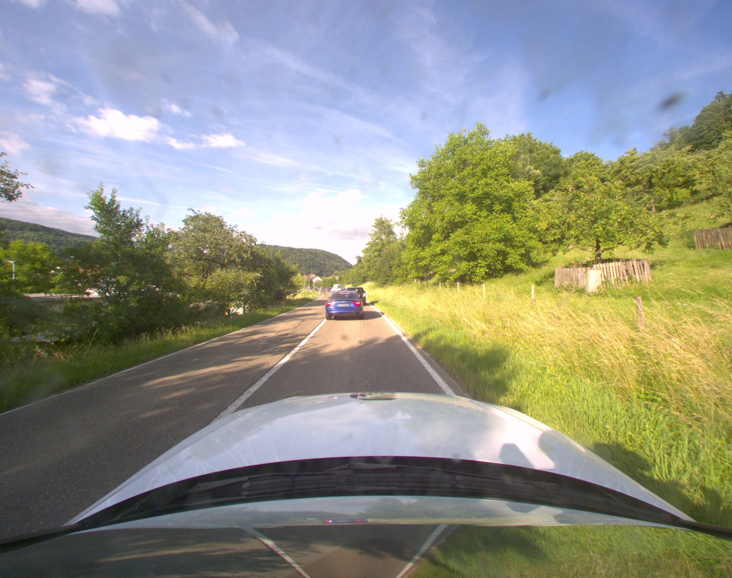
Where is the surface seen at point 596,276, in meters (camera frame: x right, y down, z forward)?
(8.65, -0.47, 10.40)

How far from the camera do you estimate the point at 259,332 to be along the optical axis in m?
9.89

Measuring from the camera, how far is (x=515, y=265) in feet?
66.6

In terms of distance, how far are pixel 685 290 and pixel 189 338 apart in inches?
566

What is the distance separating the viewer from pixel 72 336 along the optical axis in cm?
793

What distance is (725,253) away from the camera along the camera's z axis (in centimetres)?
1204

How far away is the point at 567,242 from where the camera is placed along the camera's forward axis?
11056 mm

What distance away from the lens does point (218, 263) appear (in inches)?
752

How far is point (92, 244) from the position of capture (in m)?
9.85

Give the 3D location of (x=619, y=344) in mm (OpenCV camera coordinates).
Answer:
(3741, 808, 4090)

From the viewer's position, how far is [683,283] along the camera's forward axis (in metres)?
8.03

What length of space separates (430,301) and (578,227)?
671cm

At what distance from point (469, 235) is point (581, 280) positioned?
28.1ft

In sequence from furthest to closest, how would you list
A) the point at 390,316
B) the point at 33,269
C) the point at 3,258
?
the point at 33,269 → the point at 390,316 → the point at 3,258

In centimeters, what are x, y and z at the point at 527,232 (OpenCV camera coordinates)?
(1048, -359, 1799)

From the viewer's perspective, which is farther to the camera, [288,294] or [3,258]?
[288,294]

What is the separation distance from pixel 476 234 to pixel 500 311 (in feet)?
35.3

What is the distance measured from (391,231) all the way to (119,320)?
158 ft

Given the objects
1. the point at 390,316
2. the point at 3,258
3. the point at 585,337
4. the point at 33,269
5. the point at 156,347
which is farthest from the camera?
the point at 33,269

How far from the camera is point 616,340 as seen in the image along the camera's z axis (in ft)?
14.8

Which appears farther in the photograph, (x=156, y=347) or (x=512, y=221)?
(x=512, y=221)

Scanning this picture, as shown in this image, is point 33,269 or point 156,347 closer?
point 156,347

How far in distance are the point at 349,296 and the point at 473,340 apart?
657 cm
